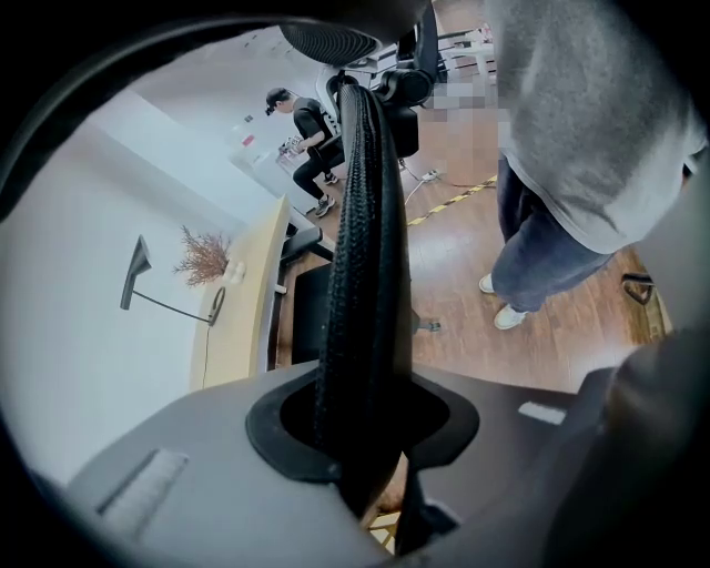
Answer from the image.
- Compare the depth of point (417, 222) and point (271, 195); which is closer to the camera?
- Point (417, 222)
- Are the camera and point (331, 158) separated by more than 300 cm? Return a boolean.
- False
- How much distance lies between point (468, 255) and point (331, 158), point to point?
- Roughly 134 cm
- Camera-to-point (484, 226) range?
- Roughly 86 cm
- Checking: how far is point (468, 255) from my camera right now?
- Roughly 87 cm
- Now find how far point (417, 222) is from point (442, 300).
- Roughly 59 cm
